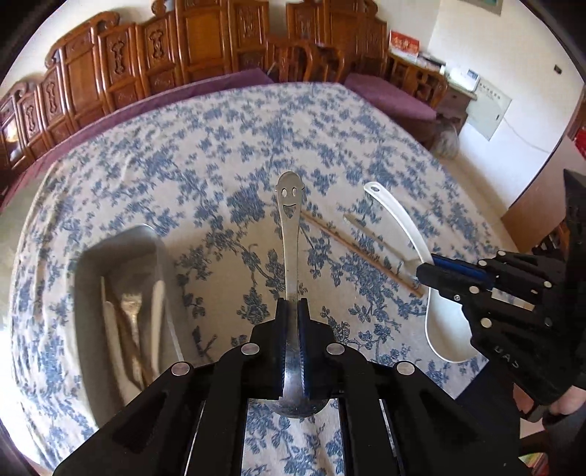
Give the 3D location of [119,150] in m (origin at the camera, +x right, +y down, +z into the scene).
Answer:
(-0.384, -0.218, 0.353)

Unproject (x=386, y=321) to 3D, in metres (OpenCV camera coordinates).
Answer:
(0.103, 0.079, 0.222)

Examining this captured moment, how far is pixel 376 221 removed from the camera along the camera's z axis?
11.48 inches

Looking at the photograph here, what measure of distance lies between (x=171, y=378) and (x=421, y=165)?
0.49m

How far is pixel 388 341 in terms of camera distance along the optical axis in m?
0.21

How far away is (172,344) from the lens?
0.625 feet

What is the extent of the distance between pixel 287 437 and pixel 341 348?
0.16 metres

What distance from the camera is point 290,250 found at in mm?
128

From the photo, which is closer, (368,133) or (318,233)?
(318,233)

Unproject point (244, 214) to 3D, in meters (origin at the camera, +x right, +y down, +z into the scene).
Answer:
(-0.061, -0.044, 0.278)

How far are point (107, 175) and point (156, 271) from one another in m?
0.28

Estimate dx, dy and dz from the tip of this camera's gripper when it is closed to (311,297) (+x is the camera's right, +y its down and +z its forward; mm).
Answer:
(20, 16, 101)

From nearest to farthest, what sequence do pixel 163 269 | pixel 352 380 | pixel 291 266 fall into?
pixel 352 380
pixel 291 266
pixel 163 269

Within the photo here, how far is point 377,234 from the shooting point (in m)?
0.28

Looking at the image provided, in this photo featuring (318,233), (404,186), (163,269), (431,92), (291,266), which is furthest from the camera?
(431,92)

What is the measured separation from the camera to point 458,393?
0.17 meters

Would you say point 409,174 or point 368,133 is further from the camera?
point 368,133

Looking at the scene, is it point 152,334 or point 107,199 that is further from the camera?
point 107,199

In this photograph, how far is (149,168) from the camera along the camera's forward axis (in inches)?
12.61

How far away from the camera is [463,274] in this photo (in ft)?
0.42

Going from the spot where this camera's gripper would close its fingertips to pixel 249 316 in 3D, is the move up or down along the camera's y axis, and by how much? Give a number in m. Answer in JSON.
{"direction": "down", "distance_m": 0.033}

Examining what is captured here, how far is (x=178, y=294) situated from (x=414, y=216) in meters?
0.33

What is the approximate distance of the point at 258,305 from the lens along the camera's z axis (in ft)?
0.73

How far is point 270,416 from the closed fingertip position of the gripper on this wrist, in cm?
12.8

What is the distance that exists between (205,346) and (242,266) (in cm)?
9.6

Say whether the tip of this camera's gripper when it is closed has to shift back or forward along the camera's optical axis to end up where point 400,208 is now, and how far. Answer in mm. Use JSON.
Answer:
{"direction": "forward", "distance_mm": 29}

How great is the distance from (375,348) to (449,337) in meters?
0.08
